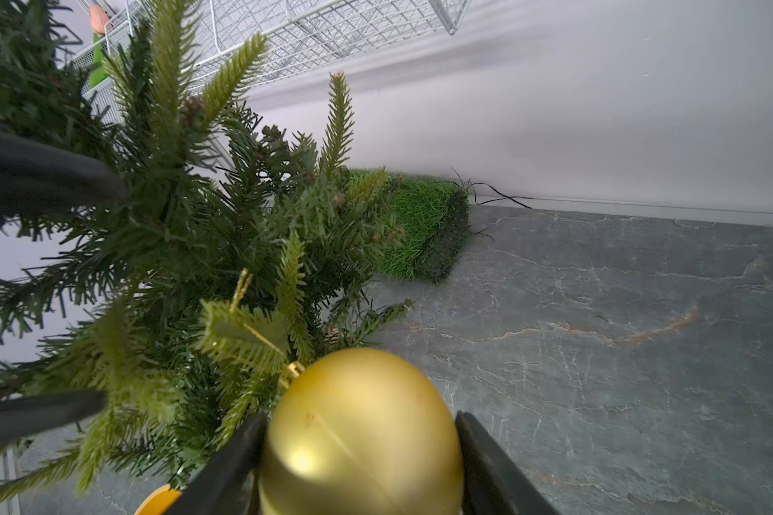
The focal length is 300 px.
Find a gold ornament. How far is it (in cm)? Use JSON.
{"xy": [362, 460], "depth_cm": 6.8}
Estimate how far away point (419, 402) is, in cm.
7.8
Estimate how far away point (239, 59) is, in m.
0.114
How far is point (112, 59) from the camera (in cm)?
16.7
